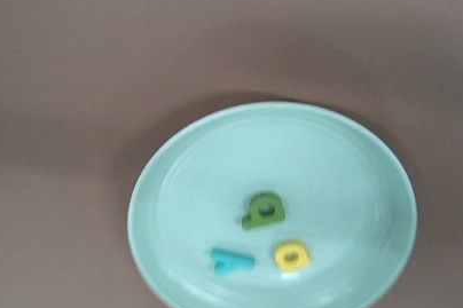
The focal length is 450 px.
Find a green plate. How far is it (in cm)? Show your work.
Position in the image: (198, 168)
Edges: (127, 220), (416, 220)
Size in pixels = 416 − 127 = 289 px
Physical size ≈ 19.6 cm
Depth = focal length × physical size / size in pixels = 450 × 19.6 / 289 = 30.5 cm
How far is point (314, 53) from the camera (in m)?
0.27
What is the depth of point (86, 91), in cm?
28.2
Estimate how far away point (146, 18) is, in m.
0.26
